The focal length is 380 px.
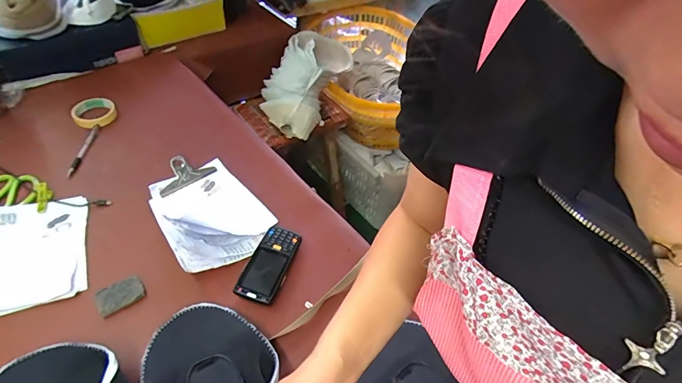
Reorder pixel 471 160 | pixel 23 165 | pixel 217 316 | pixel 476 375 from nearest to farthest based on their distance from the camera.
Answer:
1. pixel 471 160
2. pixel 476 375
3. pixel 217 316
4. pixel 23 165

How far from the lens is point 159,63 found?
3.395 feet

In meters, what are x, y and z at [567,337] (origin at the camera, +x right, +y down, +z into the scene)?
(0.125, 0.081, 0.210)

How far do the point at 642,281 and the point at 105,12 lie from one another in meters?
1.14

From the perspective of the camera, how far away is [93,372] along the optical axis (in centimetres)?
47.7

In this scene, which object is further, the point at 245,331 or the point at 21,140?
the point at 21,140

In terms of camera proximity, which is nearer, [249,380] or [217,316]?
[249,380]

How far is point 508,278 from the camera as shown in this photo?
0.24 m

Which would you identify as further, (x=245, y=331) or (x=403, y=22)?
(x=403, y=22)

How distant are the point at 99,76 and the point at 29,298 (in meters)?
0.62

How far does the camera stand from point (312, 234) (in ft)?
2.25

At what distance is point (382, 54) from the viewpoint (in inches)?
58.17

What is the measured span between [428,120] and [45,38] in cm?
104.6

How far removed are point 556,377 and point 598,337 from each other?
0.05 metres

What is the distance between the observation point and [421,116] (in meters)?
0.26

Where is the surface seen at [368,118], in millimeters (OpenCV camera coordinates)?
(94, -245, 1283)

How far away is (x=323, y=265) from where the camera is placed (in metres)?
0.65

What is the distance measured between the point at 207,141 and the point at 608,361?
47.40 inches

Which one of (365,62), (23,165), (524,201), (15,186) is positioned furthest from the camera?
(365,62)

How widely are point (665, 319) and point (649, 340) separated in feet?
0.04

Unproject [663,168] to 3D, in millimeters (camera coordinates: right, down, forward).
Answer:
(148, -11, 177)

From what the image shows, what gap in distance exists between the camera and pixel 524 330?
24.2 cm

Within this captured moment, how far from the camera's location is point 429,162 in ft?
0.89
